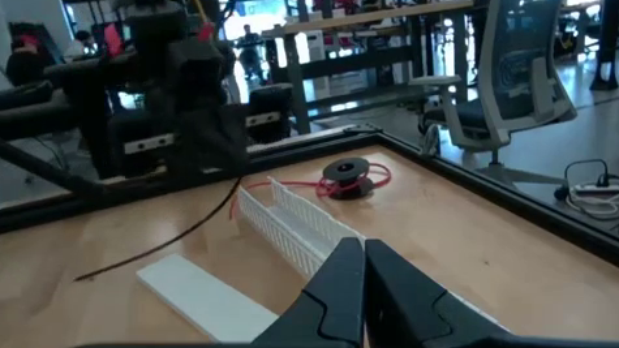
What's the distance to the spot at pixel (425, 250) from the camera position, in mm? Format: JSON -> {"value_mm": 445}
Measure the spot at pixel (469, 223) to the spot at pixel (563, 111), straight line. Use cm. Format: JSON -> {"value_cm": 174.5}
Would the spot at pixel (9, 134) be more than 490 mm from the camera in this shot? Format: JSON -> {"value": true}
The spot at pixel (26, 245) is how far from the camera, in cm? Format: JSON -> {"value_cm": 60.3}
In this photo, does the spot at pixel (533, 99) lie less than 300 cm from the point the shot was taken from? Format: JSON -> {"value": true}
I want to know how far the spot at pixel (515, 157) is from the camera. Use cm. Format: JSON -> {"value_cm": 267.7}
